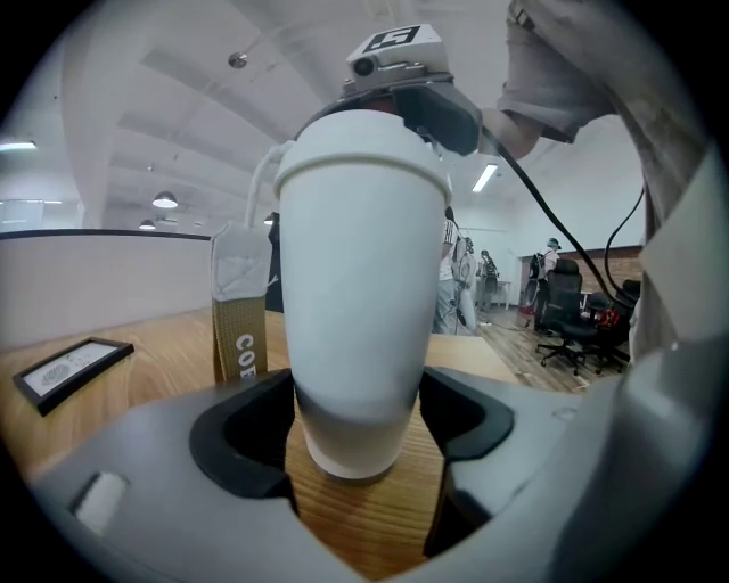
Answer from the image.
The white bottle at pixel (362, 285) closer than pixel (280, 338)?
Yes.
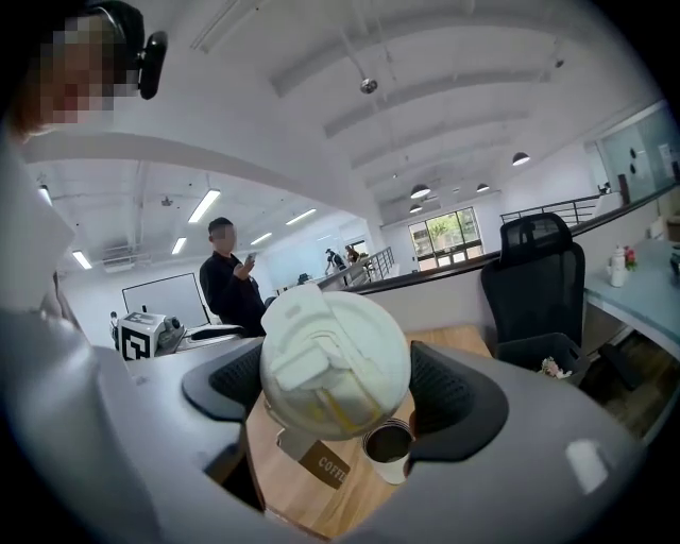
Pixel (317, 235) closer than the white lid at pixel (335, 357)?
No.
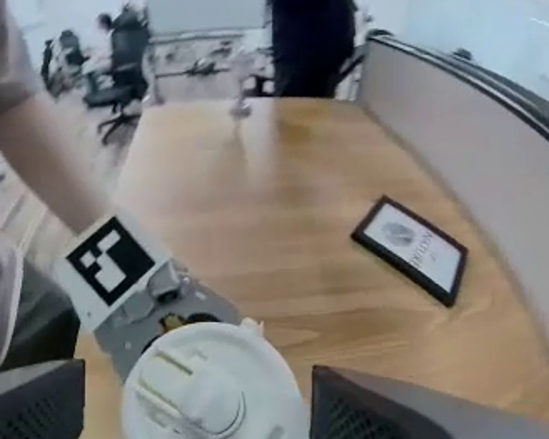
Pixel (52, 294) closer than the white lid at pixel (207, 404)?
No.
